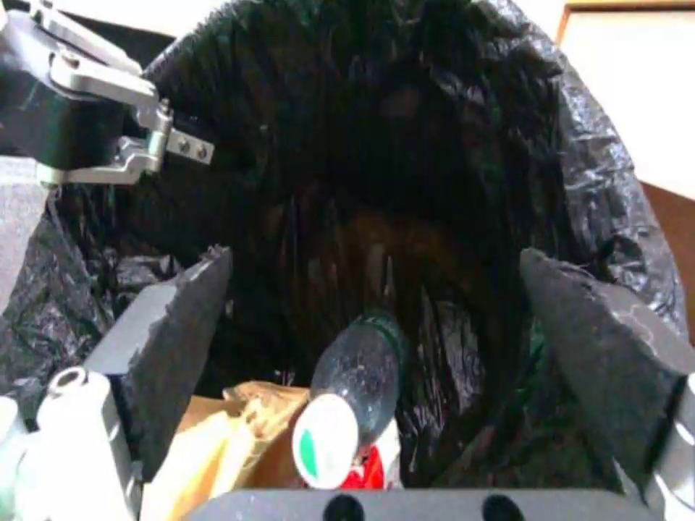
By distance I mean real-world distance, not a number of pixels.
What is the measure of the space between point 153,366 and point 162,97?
6.65 inches

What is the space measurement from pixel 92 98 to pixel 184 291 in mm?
123

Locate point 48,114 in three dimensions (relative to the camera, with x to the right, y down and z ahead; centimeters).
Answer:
(-13.2, -4.9, 15.5)

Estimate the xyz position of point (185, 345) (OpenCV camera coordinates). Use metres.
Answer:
(-0.041, 0.016, 0.089)

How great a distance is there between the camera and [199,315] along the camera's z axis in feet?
0.32

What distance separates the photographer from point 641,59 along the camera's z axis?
44.8 centimetres

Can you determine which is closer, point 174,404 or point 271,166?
point 174,404

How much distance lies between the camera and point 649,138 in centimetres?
44.5

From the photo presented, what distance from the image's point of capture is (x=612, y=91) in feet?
1.58

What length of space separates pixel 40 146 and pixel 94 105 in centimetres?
2.6

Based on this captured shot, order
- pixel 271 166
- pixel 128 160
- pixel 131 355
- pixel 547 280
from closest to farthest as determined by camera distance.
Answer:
pixel 131 355 < pixel 547 280 < pixel 128 160 < pixel 271 166

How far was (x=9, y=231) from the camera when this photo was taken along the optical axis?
0.41 m

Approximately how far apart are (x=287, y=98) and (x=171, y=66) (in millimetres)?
68

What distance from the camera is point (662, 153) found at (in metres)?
0.43

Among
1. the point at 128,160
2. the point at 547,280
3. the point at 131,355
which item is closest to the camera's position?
the point at 131,355

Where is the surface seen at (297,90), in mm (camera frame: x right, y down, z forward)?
(-33, -83, 228)

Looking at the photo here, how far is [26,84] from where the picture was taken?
152mm

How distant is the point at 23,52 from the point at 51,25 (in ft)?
0.08

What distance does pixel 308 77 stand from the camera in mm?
221

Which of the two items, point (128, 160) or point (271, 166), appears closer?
point (128, 160)

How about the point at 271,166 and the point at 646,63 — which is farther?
the point at 646,63

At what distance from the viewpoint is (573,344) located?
9.7 centimetres

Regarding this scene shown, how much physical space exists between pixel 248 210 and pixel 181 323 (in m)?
0.20
